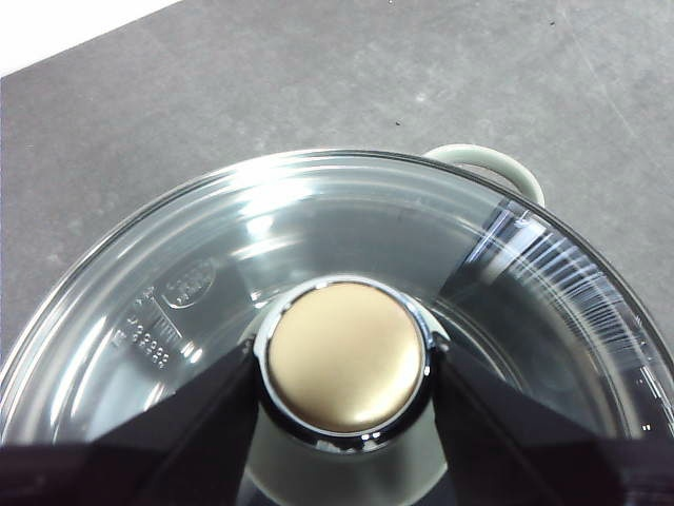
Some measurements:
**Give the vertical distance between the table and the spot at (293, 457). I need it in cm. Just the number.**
17.9

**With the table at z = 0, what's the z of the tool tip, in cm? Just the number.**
18.2

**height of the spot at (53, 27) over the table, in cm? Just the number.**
2.1

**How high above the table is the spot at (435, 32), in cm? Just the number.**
0.0

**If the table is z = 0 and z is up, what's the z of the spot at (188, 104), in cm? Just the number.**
0.0

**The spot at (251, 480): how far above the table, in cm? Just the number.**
16.3

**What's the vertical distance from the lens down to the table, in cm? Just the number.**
31.0

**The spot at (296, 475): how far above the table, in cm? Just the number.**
17.5

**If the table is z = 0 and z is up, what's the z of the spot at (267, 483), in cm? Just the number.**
17.0

